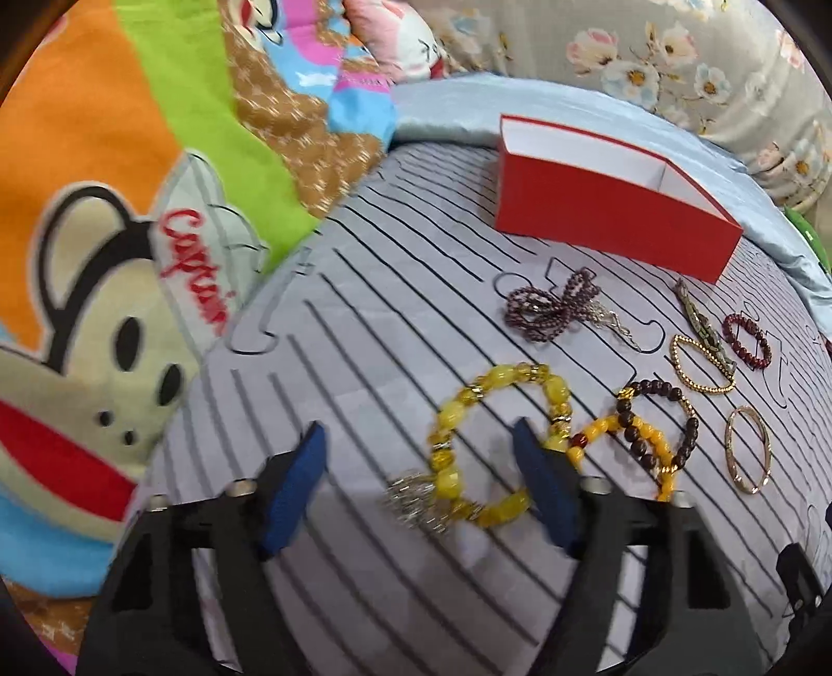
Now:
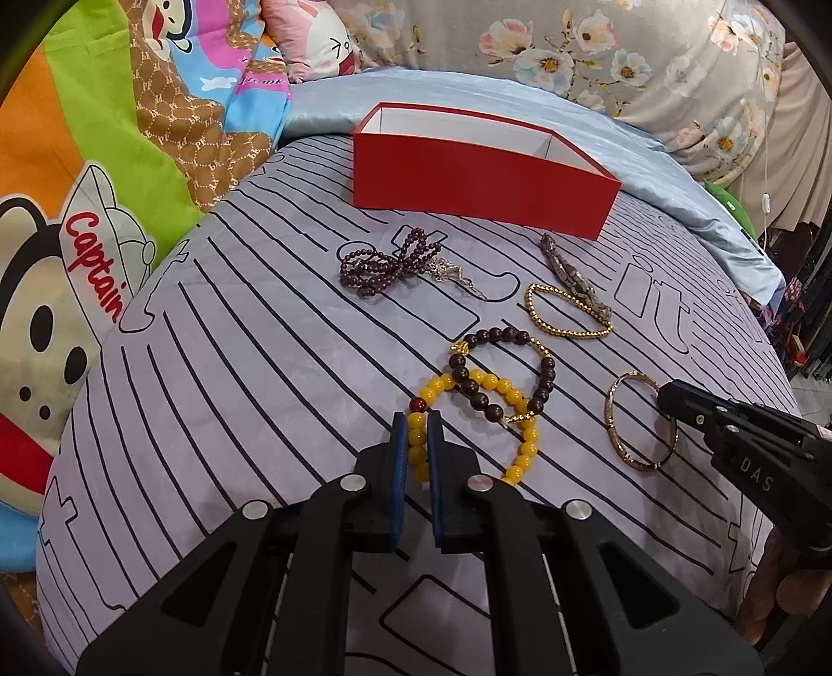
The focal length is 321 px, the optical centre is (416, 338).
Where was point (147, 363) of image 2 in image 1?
[271, 393]
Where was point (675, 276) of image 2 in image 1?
[775, 323]
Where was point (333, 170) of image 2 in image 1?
[461, 184]
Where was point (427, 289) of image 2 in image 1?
[588, 335]
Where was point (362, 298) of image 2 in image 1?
[530, 342]
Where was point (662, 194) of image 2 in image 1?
[757, 228]
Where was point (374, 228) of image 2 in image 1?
[523, 258]
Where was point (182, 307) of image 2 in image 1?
[315, 331]
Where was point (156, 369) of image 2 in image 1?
[285, 401]
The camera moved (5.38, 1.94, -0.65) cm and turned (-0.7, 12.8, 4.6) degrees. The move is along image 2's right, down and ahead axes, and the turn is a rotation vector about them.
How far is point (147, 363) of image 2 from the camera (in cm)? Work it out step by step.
In image 1: (271, 393)
Lens distortion: too large to triangulate
Depth ≈ 13.3 cm
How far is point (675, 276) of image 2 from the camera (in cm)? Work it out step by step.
In image 1: (775, 323)
Lens distortion: too large to triangulate
Depth ≈ 25.2 cm
